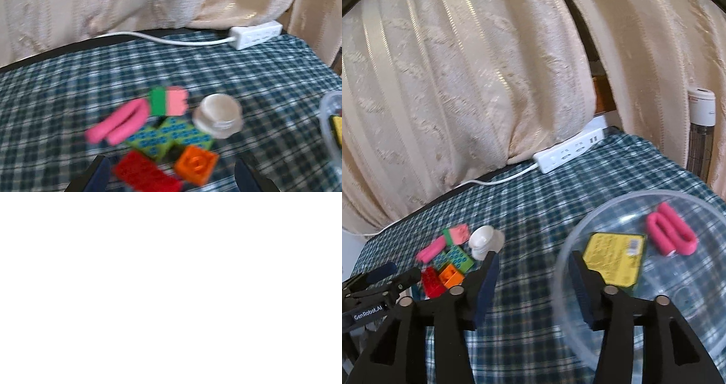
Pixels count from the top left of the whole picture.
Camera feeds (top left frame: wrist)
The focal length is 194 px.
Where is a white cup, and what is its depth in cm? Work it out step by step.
Position in the image: (218, 115)
Edges: (192, 116), (242, 116)
Apparent size = 242 − 192 = 50 px
Actual size ≈ 6.4 cm
Depth = focal length × actual size / apparent size = 194 × 6.4 / 50 = 24.8 cm
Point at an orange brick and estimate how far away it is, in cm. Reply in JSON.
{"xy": [196, 164], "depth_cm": 18.5}
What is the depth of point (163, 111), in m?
0.234
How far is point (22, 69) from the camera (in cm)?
33.0
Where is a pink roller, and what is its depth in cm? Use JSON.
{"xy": [117, 126], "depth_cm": 20.9}
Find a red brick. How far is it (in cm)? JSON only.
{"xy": [147, 179], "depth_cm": 17.4}
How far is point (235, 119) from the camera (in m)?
0.225
